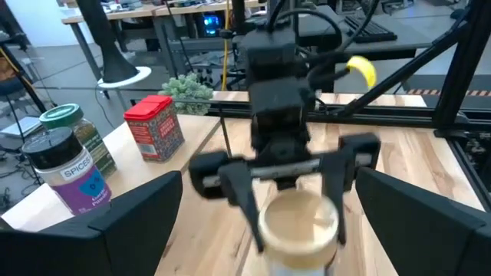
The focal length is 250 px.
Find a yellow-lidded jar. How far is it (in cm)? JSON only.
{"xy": [299, 218], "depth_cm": 18.1}
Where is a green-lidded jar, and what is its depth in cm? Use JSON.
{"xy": [65, 115], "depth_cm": 29.8}
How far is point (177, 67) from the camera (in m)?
2.67
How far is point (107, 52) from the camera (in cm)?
176.5
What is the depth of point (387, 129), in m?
0.62
